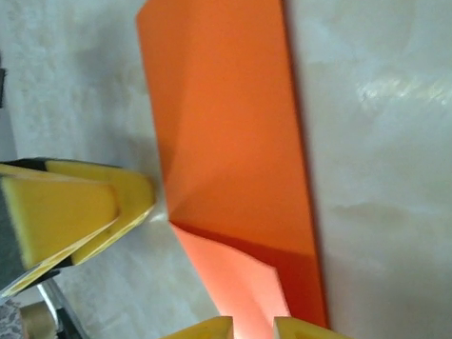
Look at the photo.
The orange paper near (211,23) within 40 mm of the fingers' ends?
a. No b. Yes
a
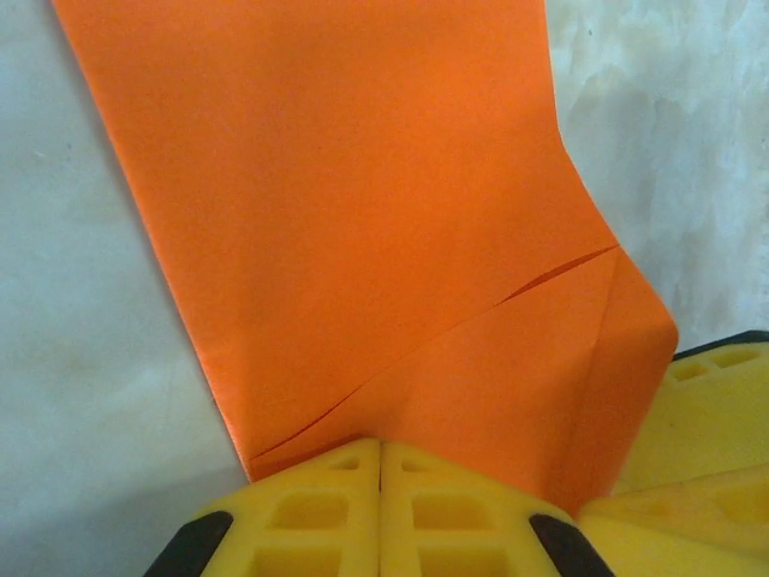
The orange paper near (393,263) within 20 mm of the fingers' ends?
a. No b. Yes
a
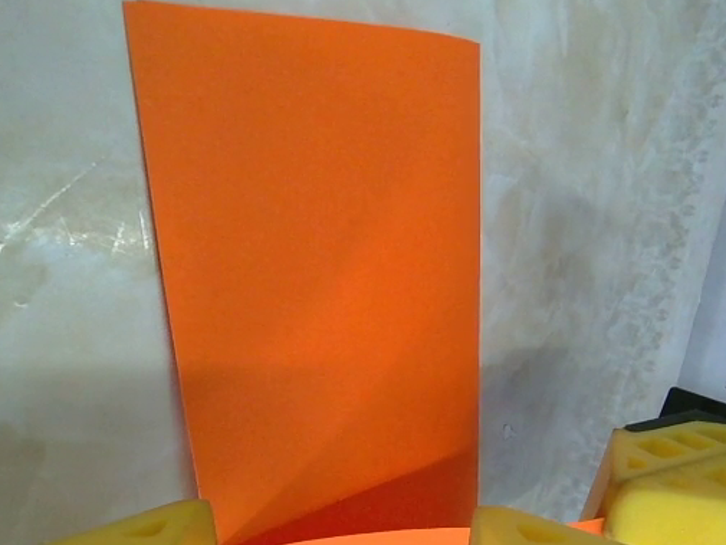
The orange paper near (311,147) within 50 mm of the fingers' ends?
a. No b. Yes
a
